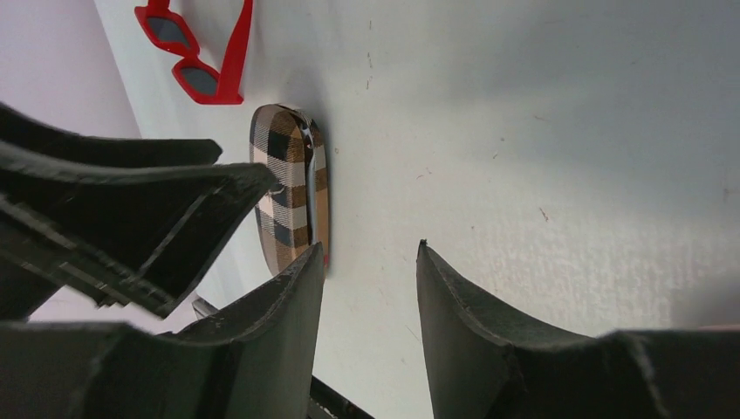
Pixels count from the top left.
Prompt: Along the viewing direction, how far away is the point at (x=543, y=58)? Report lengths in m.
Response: 0.143 meters

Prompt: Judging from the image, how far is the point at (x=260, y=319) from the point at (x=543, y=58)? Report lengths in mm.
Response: 137 millimeters

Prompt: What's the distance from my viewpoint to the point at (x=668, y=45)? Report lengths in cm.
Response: 11.6 centimeters

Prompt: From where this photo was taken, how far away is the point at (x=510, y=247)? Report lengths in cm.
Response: 18.1 centimeters

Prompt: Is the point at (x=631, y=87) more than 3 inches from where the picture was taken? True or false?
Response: True

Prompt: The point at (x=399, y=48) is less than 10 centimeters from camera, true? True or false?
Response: False

